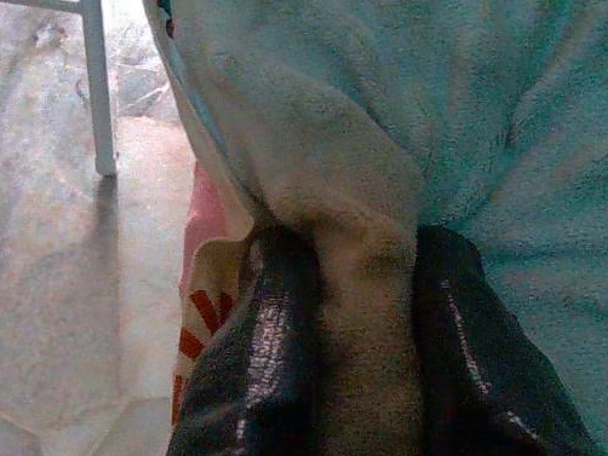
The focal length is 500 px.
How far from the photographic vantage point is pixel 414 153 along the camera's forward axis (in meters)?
0.091

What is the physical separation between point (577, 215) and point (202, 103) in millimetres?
78

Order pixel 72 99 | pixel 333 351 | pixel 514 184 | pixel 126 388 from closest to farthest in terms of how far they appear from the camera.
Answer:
pixel 333 351 < pixel 514 184 < pixel 126 388 < pixel 72 99

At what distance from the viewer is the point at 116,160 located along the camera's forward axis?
0.669 meters

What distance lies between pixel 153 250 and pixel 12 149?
11.77 inches

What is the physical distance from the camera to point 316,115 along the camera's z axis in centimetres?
8.5

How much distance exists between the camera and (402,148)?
90 mm

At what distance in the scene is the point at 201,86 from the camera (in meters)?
0.103

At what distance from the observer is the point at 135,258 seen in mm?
571

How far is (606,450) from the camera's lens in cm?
7.5

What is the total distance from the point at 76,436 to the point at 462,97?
0.483 meters

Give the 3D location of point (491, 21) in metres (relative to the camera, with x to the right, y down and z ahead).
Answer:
(0.036, -0.040, 0.095)

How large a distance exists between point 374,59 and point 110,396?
0.471 meters

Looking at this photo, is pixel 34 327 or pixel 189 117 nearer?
pixel 189 117

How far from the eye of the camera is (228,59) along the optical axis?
9.5 cm

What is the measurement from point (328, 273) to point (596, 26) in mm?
72

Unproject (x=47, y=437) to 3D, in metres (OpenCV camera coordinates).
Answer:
(-0.233, 0.191, 0.459)

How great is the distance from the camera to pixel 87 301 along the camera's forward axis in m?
0.542

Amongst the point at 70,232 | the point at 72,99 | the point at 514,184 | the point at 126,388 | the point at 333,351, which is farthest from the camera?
the point at 72,99

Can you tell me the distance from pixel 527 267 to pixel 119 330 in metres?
0.493

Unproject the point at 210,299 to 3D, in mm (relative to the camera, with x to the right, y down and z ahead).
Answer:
(-19, 14, 99)

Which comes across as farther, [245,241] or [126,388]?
[126,388]
